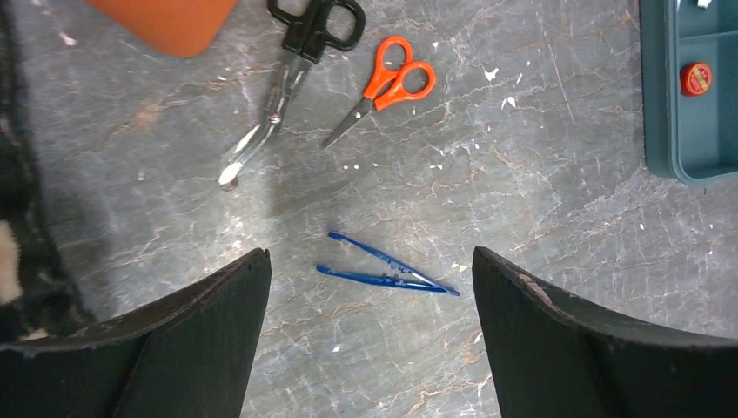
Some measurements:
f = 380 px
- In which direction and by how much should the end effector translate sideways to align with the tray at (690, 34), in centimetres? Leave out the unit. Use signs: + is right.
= +25.4
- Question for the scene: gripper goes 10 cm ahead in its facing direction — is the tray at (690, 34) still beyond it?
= Yep
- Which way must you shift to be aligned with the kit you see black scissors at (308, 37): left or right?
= left
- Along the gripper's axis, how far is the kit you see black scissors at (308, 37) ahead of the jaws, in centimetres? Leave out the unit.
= 15.6
